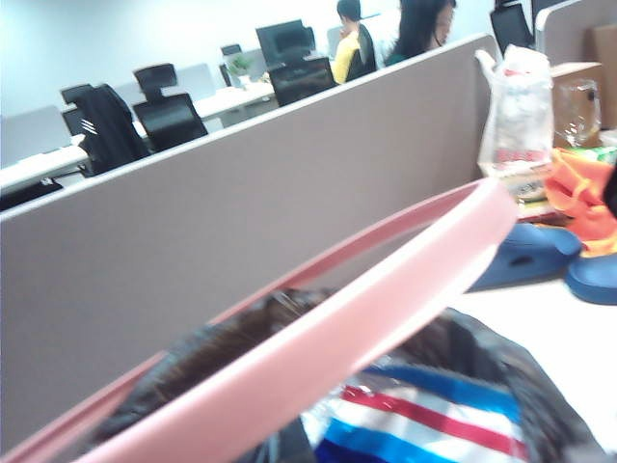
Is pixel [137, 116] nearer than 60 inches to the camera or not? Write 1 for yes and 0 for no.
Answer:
0
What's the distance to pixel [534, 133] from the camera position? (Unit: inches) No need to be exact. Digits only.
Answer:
31
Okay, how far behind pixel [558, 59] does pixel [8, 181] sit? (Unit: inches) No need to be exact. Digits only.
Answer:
76
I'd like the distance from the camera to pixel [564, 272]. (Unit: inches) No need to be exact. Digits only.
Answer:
27
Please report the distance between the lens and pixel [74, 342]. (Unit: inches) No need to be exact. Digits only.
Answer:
18
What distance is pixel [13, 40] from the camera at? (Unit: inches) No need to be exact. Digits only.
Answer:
174
